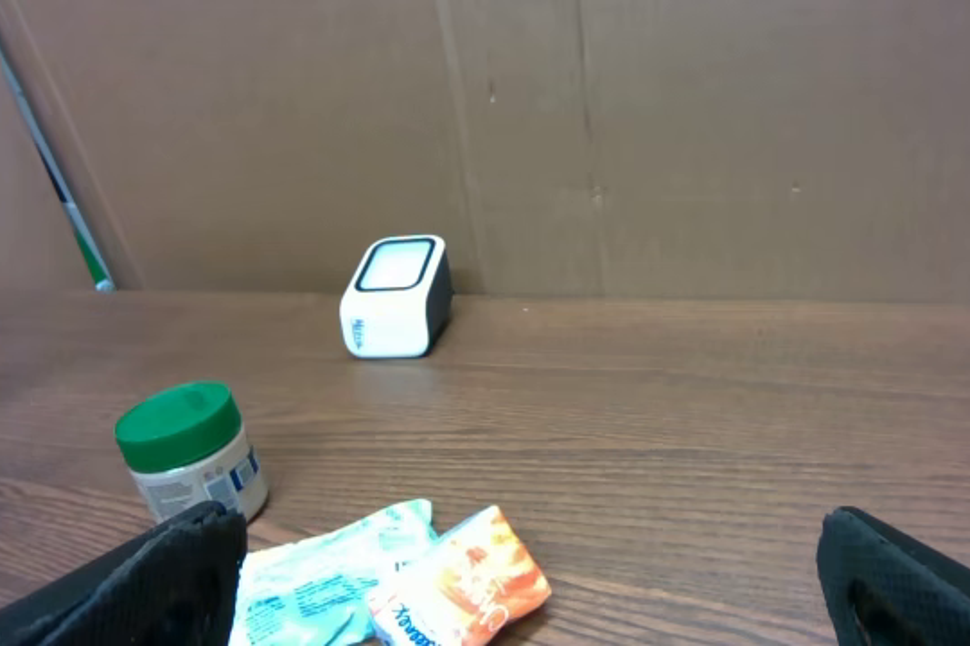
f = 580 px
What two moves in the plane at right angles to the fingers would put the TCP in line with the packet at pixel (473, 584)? 34 millimeters to the left and 156 millimeters down in the gripper frame.
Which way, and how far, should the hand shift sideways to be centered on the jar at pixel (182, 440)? 212 millimeters to the left or so.
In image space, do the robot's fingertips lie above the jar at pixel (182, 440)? No.
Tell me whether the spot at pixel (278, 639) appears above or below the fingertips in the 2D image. In the 2D image, the spot at pixel (278, 639) is below the fingertips.
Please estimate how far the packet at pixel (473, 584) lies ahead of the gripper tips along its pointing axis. Roughly 126 millimeters ahead of the tips.
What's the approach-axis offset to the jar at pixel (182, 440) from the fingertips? That'd be 205 millimeters.
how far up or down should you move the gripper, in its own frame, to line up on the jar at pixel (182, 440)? The up/down move of the end effector in its own frame that lines it up with the jar at pixel (182, 440) is 133 millimeters down.
